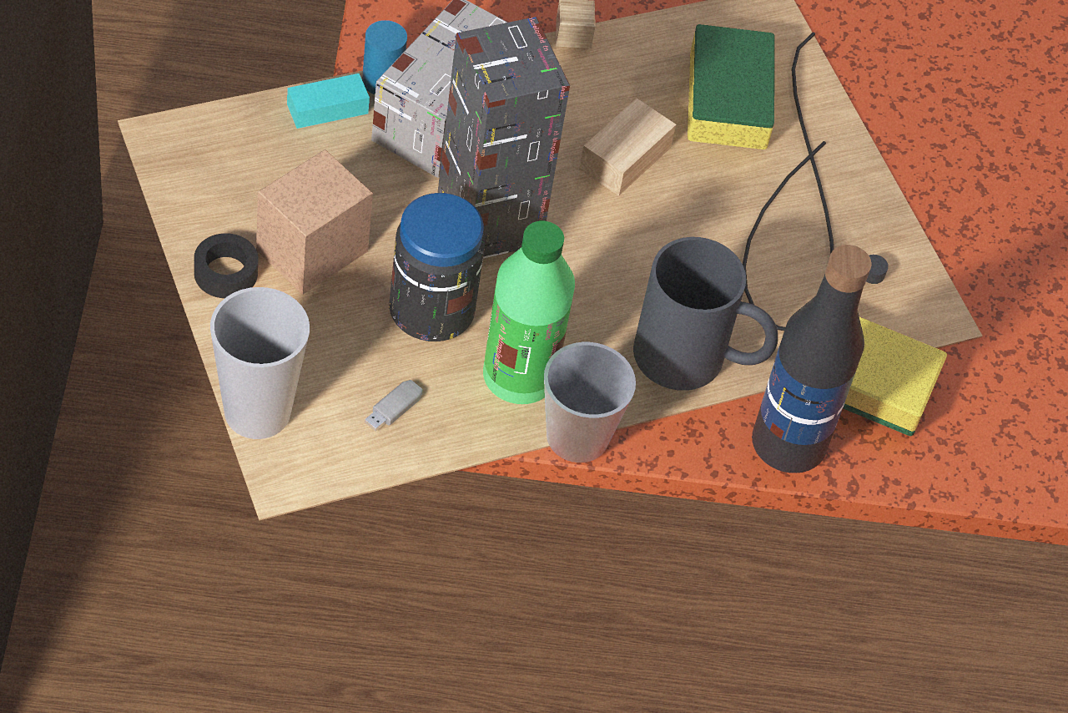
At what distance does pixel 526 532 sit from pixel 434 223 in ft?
2.916

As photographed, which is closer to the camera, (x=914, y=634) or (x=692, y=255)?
(x=692, y=255)

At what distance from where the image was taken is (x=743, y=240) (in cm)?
208.9

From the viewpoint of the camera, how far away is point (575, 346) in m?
1.912

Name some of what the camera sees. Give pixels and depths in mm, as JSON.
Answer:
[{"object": "cup", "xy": [585, 399], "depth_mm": 1957}]

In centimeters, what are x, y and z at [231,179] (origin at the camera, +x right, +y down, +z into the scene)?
(-24.8, -14.5, 206.9)

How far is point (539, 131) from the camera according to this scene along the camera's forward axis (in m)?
1.937

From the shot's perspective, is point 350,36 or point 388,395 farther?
point 350,36

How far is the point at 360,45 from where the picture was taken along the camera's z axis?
2171mm

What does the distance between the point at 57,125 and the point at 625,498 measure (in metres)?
0.747

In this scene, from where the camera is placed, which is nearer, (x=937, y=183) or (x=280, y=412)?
(x=280, y=412)

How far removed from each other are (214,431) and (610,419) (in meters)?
0.994

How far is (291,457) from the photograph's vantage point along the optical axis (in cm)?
191.9

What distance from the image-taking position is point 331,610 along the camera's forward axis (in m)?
2.675

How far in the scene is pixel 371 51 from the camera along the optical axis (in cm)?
209.8

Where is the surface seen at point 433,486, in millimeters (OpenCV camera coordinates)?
(-111, 143, 2779)

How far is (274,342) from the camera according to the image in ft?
6.265

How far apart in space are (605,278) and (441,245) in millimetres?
191
